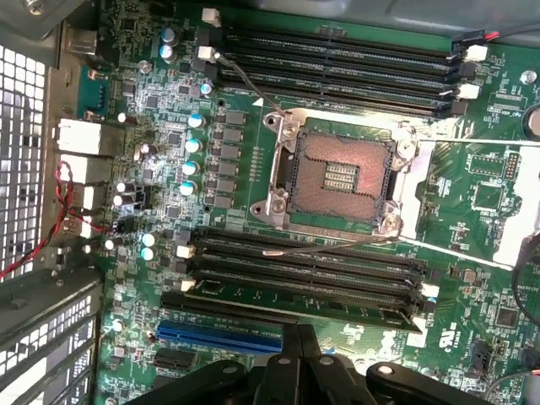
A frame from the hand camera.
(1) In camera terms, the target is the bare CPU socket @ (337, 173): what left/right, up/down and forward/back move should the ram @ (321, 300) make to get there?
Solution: 1.0 cm to the right; 8.0 cm up; 0.1 cm back.
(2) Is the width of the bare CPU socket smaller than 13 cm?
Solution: Yes.
